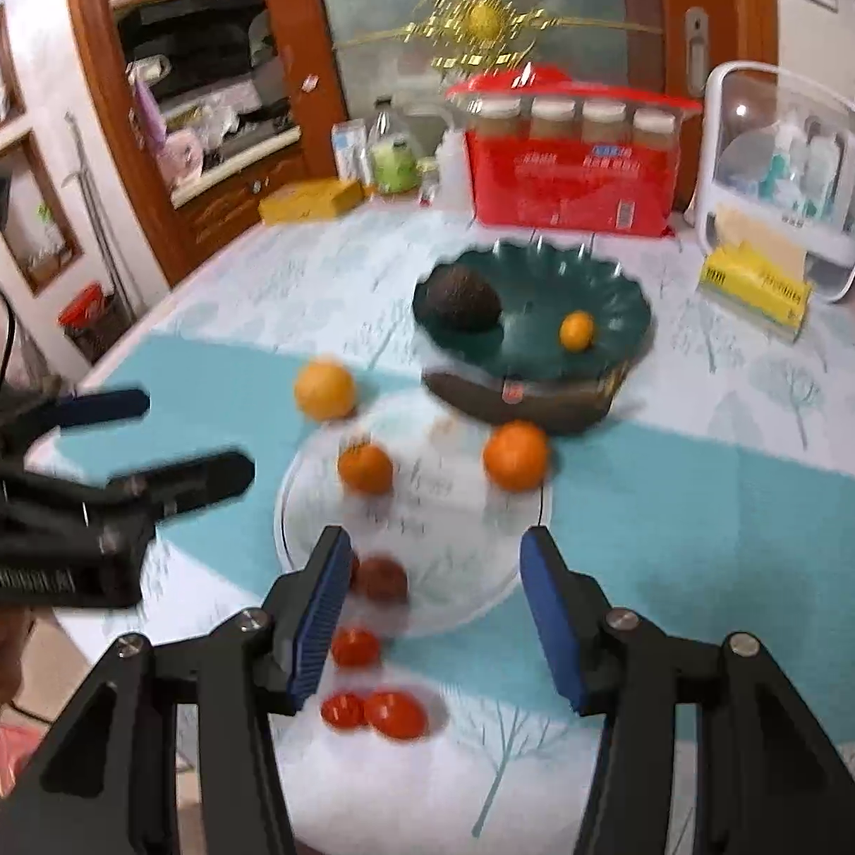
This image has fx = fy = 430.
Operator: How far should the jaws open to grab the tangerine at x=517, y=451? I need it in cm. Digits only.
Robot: 4.4
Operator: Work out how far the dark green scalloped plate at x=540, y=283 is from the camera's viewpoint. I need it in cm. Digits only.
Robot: 44.9
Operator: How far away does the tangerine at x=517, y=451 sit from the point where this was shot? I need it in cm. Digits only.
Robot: 27.6
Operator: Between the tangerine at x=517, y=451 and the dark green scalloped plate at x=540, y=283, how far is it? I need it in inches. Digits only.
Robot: 10.0
